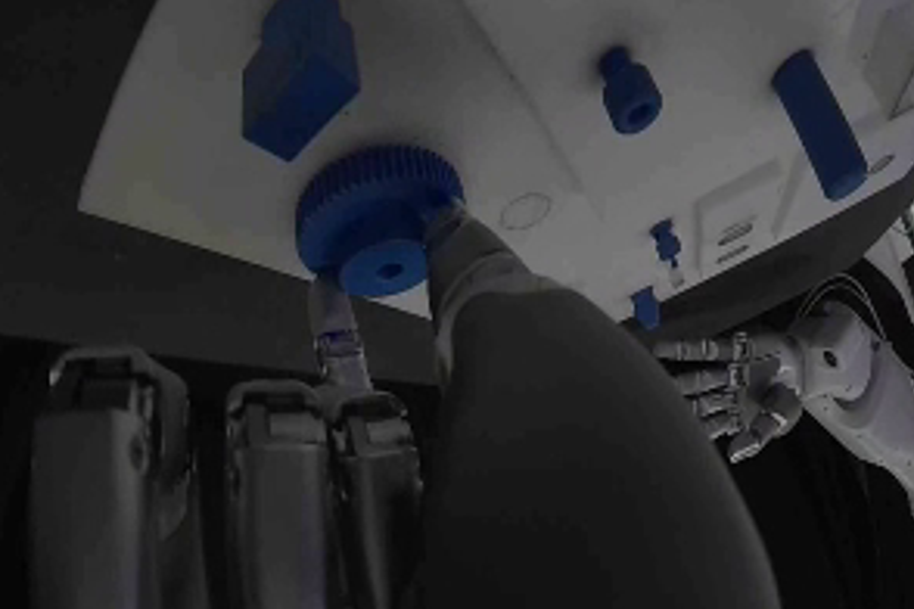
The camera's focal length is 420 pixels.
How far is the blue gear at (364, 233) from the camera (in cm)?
12.7
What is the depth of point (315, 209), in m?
0.122
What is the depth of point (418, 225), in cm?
13.2
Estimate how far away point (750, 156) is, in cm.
16.7
